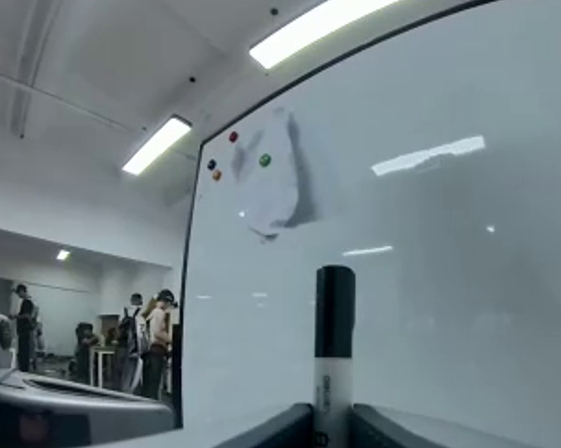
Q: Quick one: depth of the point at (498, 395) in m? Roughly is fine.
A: Around 0.2 meters.
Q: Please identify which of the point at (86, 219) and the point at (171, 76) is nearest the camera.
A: The point at (171, 76) is in front.
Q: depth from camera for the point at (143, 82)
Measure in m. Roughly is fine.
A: I'd estimate 2.6 meters.
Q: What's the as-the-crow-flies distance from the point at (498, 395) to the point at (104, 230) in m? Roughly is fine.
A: roughly 4.4 meters
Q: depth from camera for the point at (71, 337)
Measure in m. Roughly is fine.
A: 4.4 meters, roughly.
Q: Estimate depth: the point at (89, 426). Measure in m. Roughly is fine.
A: I'd say 0.1 meters.
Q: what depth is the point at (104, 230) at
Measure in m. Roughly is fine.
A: Looks like 3.7 meters.
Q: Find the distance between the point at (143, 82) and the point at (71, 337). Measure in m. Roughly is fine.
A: Roughly 4.5 meters.
